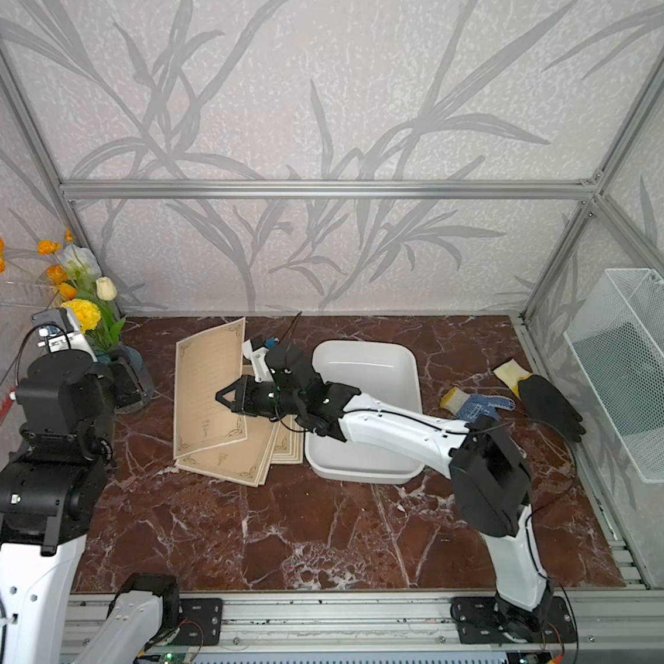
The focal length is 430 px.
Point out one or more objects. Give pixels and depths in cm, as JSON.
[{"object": "aluminium cage frame", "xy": [592, 192], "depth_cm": 95.7}, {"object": "black yellow work glove", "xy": [557, 417], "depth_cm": 100.6}]
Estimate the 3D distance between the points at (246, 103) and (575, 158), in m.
0.708
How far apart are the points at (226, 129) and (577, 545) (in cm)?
108.2
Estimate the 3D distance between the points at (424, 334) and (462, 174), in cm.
41.7
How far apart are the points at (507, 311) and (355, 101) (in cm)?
74.3
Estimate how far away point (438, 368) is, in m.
1.114
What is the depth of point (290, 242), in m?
1.091
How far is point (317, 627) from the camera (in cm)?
75.7
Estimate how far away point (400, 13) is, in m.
0.737
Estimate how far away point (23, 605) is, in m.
0.363
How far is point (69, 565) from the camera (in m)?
0.396
